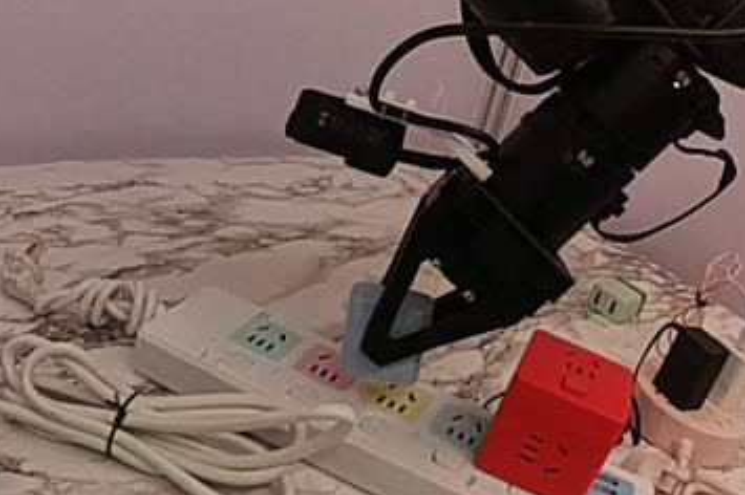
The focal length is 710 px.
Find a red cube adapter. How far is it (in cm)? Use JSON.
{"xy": [563, 403], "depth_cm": 32.1}
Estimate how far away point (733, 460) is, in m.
0.471
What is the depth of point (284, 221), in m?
0.648
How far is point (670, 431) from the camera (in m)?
0.452
